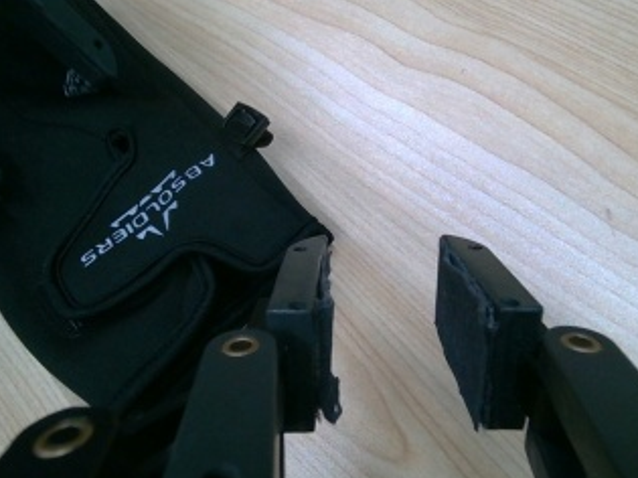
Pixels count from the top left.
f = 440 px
### Looking at this photo, what's the depth of the point at x=15, y=456?
0.052 m

### Which one is more distant from the lens: the point at x=96, y=55 or the point at x=185, y=306?
The point at x=96, y=55

### Estimate the distance between the camera and the point at x=414, y=142.
0.165 m

### Which is nearest the camera out of the point at x=369, y=27 and the point at x=161, y=363?
The point at x=161, y=363

### Estimate the camera's range to the point at x=412, y=444.
0.130 m

### Can you measure the point at x=412, y=444 to the point at x=369, y=27?
0.163 m

